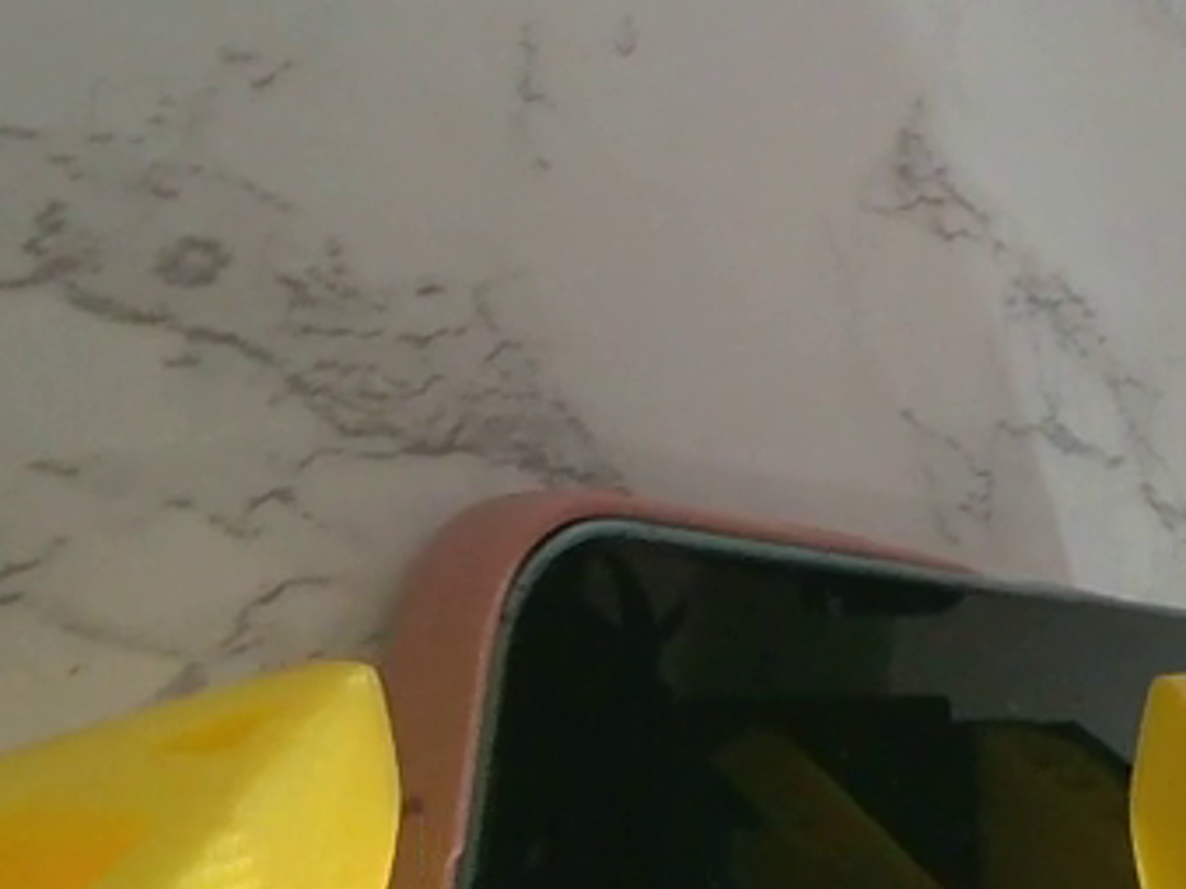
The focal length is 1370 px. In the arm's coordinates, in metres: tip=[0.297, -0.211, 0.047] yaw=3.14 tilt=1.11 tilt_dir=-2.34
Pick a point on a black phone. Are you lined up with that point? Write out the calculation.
Black phone: at (830, 887)
Going straight down, the gripper lands at: (508, 716)
Error right in the picture ≈ 0.048 m
Error up in the picture ≈ -0.021 m
Picture right, in the arm's axes = (cos(yaw), sin(yaw)) = (cos(3.14), sin(3.14)) = (-1.000, 0.002)
Picture up, in the arm's axes = (-sin(yaw), cos(yaw)) = (-0.002, -1.000)
Move = error right × picture right + error up × picture up = 0.048 × (-1.000, 0.002) + (-0.021) × (-0.002, -1.000) = (-0.048, 0.021) m
Goal = tip + move = (0.297, -0.211) + (-0.048, 0.021) = (0.249, -0.190) m
Distance to move = √((-0.048)² + 0.021²) = 0.052 m
Lined up (within 0.02 m)? 0.052 ≥ 0.02, so no
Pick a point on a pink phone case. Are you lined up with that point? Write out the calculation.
Pink phone case: at (428, 677)
Going straight down, the gripper lands at: (508, 716)
Error right in the picture ≈ -0.004 m
Error up in the picture ≈ 0.003 m
Picture right, in the arm's axes = (cos(yaw), sin(yaw)) = (cos(3.14), sin(3.14)) = (-1.000, 0.002)
Picture up, in the arm's axes = (-sin(yaw), cos(yaw)) = (-0.002, -1.000)
Move = error right × picture right + error up × picture up = -0.004 × (-1.000, 0.002) + 0.003 × (-0.002, -1.000) = (0.004, -0.003) m
Goal = tip + move = (0.297, -0.211) + (0.004, -0.003) = (0.301, -0.214) m
Distance to move = √(0.004² + (-0.003)²) = 0.005 m
Lined up (within 0.02 m)? 0.005 < 0.02, so yes
